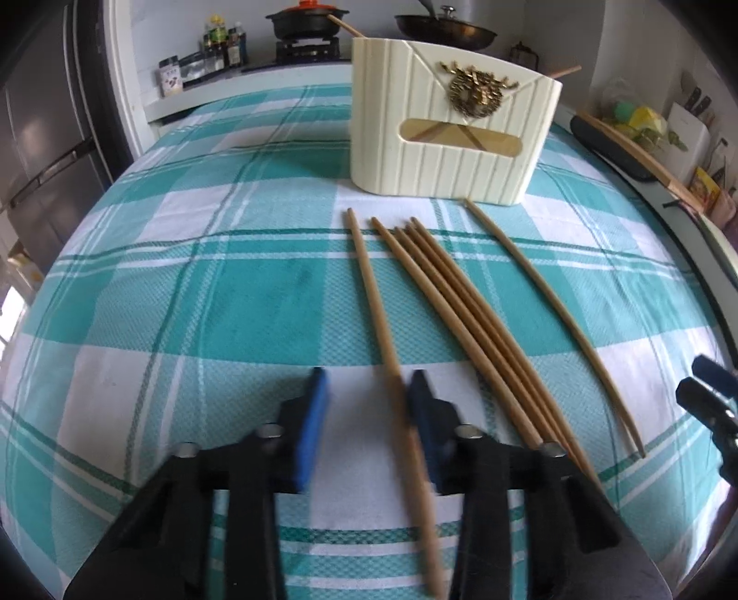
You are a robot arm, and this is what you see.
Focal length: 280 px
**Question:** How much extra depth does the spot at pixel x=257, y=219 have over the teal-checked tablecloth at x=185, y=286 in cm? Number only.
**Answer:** 4.0

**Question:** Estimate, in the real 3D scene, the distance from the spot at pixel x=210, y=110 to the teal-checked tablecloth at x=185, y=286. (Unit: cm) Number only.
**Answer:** 54.1

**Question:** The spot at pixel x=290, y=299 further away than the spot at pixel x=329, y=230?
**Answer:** no

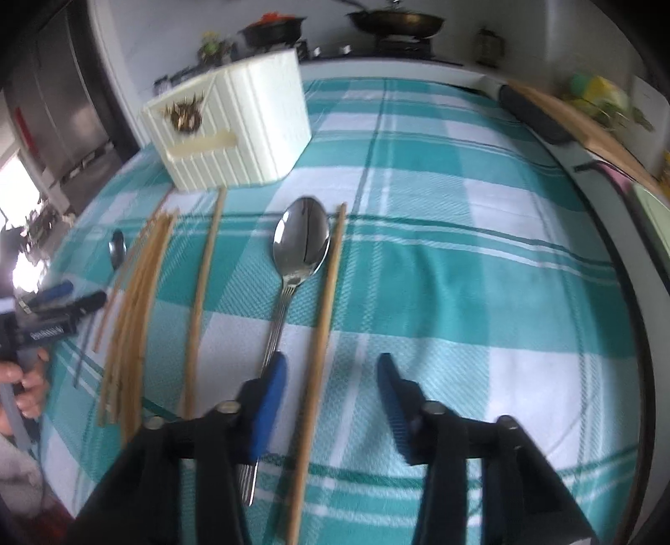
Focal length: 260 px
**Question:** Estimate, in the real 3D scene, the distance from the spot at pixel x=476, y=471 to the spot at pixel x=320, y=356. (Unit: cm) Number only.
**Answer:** 10.9

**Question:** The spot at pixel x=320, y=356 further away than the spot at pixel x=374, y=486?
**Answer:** yes

